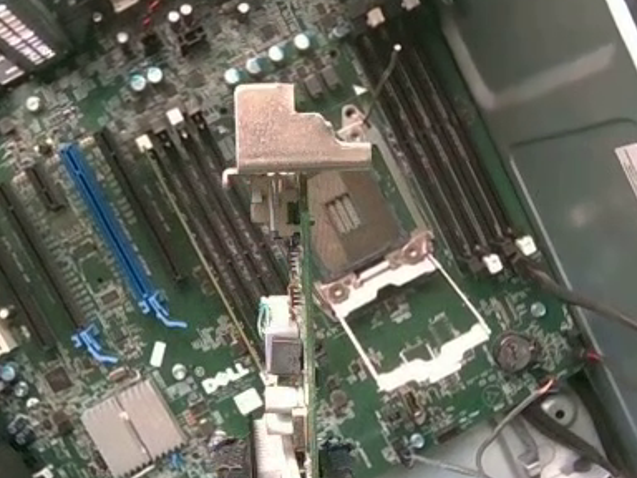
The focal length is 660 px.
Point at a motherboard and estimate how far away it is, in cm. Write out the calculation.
Position in the image: (85, 263)
Edges: (104, 11), (373, 477)
Size in the image = √((373 − 104)² + (477 − 11)²) = 538 px
Actual size ≈ 29.4 cm
Distance = focal length × actual size / size in the image = 660 × 29.4 / 538 = 36.1 cm
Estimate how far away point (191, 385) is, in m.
0.364
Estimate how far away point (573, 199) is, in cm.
31.4
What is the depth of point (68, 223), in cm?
35.4
